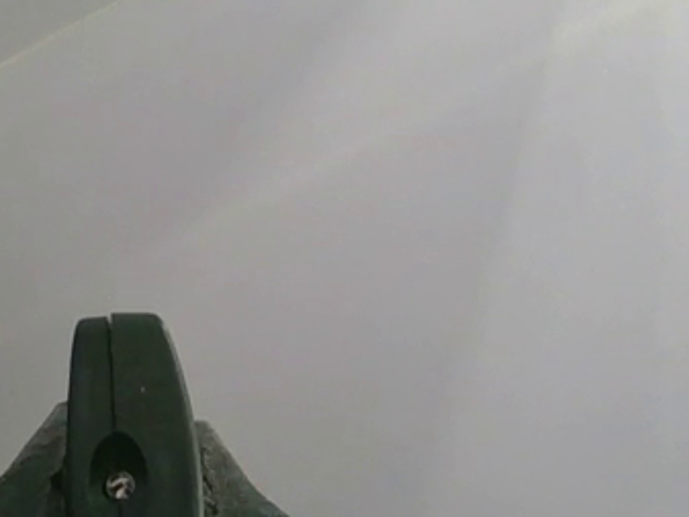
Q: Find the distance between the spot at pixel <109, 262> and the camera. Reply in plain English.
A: Around 81.0 cm.
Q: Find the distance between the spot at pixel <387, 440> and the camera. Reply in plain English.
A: Around 77.4 cm.
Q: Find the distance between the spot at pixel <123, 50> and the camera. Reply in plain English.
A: Around 84.3 cm.
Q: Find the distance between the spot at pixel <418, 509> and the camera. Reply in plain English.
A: Around 76.5 cm.
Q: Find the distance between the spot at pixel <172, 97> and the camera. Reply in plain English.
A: Around 83.1 cm.
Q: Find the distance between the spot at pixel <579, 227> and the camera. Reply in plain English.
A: Around 78.6 cm.
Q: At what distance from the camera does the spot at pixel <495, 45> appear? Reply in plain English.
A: Estimated at 81.6 cm.
